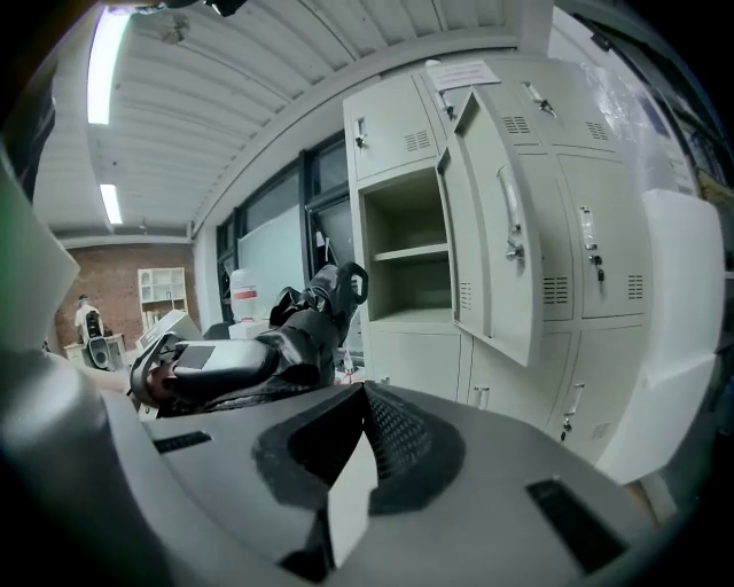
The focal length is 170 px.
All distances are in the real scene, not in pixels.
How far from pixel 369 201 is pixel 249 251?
2.473 metres

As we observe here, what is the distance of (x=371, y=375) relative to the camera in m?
0.525

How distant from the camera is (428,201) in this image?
0.616 m

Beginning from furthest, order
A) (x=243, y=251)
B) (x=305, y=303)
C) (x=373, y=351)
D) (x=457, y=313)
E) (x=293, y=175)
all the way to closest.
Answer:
1. (x=243, y=251)
2. (x=293, y=175)
3. (x=373, y=351)
4. (x=457, y=313)
5. (x=305, y=303)

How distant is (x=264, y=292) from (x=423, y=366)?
142.9 cm

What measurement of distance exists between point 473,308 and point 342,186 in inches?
56.03

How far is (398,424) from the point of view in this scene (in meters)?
0.070

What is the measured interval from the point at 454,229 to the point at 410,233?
0.462 m

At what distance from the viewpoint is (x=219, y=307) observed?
9.170 ft

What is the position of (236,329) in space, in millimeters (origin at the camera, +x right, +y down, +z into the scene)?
(-1024, 285, 1157)

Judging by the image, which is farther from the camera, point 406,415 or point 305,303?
point 305,303

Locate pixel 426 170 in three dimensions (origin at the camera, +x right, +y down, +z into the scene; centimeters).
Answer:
(16.0, -33.6, 40.2)

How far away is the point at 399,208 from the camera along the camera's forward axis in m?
0.678

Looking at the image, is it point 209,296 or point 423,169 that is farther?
point 209,296

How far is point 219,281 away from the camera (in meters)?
2.841

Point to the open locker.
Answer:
(407, 248)

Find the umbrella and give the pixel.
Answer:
(304, 321)

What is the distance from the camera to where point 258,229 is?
2.120 metres

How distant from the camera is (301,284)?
170.0 cm
